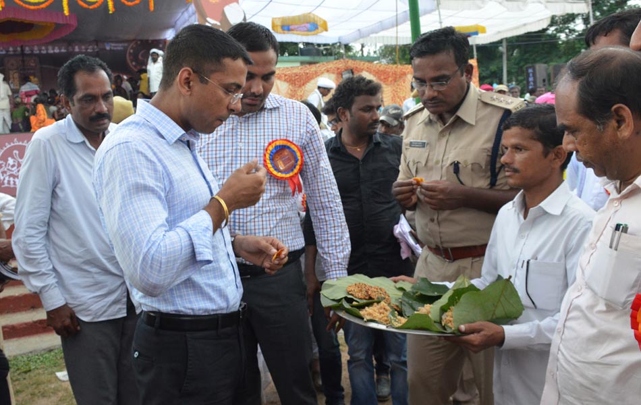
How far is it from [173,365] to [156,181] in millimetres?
709

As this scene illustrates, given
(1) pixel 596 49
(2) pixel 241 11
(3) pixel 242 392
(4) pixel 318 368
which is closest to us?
(1) pixel 596 49

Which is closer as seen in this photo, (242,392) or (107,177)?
(107,177)

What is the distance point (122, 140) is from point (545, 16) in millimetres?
20872

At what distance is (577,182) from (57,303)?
336cm

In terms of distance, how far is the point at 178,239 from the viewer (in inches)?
70.0

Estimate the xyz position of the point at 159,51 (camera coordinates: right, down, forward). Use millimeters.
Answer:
(-4102, -3844, 14062)

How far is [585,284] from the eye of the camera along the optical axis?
1.80 metres

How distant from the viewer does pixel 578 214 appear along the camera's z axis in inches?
91.4

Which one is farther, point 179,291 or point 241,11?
point 241,11

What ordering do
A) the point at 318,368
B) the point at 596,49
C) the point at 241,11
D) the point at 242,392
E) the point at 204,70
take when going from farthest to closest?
the point at 241,11 > the point at 318,368 > the point at 242,392 > the point at 204,70 > the point at 596,49

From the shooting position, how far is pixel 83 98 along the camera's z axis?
3121mm

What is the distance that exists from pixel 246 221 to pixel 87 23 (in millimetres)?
13311

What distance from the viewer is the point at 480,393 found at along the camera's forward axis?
3117 millimetres

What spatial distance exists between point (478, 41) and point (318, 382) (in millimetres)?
20327

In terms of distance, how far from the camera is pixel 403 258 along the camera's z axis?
12.5 feet

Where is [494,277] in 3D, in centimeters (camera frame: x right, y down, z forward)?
(86, 37, 272)

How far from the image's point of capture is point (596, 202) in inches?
123

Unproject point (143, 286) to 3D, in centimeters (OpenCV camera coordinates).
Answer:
(-58, 27, 179)

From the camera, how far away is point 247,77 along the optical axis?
2785 millimetres

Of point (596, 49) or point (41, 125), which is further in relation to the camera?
point (41, 125)

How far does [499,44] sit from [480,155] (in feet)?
145

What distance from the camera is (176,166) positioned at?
78.2 inches
